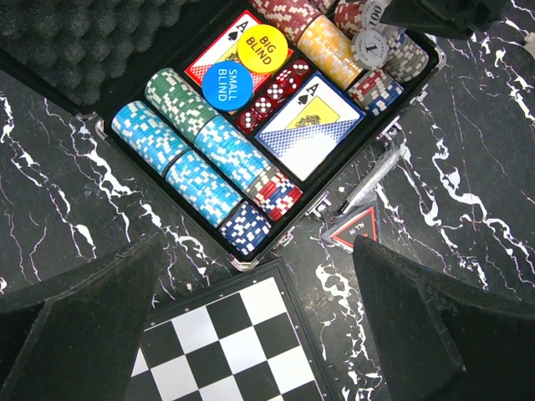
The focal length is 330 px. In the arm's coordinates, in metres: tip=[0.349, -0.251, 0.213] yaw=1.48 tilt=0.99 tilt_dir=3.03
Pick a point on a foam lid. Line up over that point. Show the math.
Foam lid: at (67, 50)
Spot straight below the gripper: (253, 241)
Error right in the image ≈ -0.145 m
Error up in the image ≈ 0.144 m
Image right, in the arm's axes = (cos(yaw), sin(yaw)) = (cos(1.48), sin(1.48)) = (0.091, 0.996)
Image up, in the arm's axes = (-sin(yaw), cos(yaw)) = (-0.996, 0.091)
Move = error right × image right + error up × image up = -0.145 × (0.091, 0.996) + 0.144 × (-0.996, 0.091) = (-0.157, -0.131) m
Target = tip + move = (0.349, -0.251) + (-0.157, -0.131) = (0.192, -0.382) m
Length of the move = √((-0.157)² + (-0.131)²) = 0.204 m
Lined up before moving (within 0.02 m)? 0.204 ≥ 0.02, so no
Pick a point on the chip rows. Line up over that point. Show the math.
Chip rows: at (188, 159)
Spot straight below the gripper: (253, 241)
Error right in the image ≈ -0.060 m
Error up in the image ≈ 0.075 m
Image right, in the arm's axes = (cos(yaw), sin(yaw)) = (cos(1.48), sin(1.48)) = (0.091, 0.996)
Image up, in the arm's axes = (-sin(yaw), cos(yaw)) = (-0.996, 0.091)
Move = error right × image right + error up × image up = -0.060 × (0.091, 0.996) + 0.075 × (-0.996, 0.091) = (-0.080, -0.053) m
Target = tip + move = (0.349, -0.251) + (-0.080, -0.053) = (0.269, -0.304) m
Length of the move = √((-0.080)² + (-0.053)²) = 0.096 m
Lined up before moving (within 0.02 m)? 0.096 ≥ 0.02, so no
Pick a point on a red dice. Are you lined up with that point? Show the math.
Red dice: at (272, 96)
Spot straight below the gripper: (253, 241)
Error right in the image ≈ 0.017 m
Error up in the image ≈ 0.143 m
Image right, in the arm's axes = (cos(yaw), sin(yaw)) = (cos(1.48), sin(1.48)) = (0.091, 0.996)
Image up, in the arm's axes = (-sin(yaw), cos(yaw)) = (-0.996, 0.091)
Move = error right × image right + error up × image up = 0.017 × (0.091, 0.996) + 0.143 × (-0.996, 0.091) = (-0.141, 0.030) m
Target = tip + move = (0.349, -0.251) + (-0.141, 0.030) = (0.208, -0.221) m
Length of the move = √((-0.141)² + 0.030²) = 0.144 m
Lined up (within 0.02 m)? 0.144 ≥ 0.02, so no
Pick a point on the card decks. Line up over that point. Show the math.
Card decks: at (309, 125)
Spot straight below the gripper: (253, 241)
Error right in the image ≈ 0.054 m
Error up in the image ≈ 0.112 m
Image right, in the arm's axes = (cos(yaw), sin(yaw)) = (cos(1.48), sin(1.48)) = (0.091, 0.996)
Image up, in the arm's axes = (-sin(yaw), cos(yaw)) = (-0.996, 0.091)
Move = error right × image right + error up × image up = 0.054 × (0.091, 0.996) + 0.112 × (-0.996, 0.091) = (-0.107, 0.064) m
Target = tip + move = (0.349, -0.251) + (-0.107, 0.064) = (0.242, -0.187) m
Length of the move = √((-0.107)² + 0.064²) = 0.125 m
Lined up before moving (within 0.02 m)? 0.125 ≥ 0.02, so no
